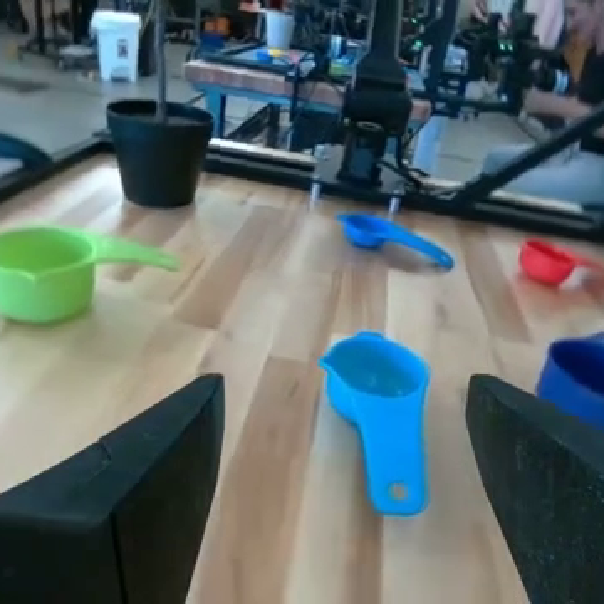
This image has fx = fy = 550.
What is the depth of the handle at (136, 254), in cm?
41.2
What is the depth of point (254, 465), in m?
0.309
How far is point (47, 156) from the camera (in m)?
0.637
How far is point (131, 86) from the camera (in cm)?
459.9
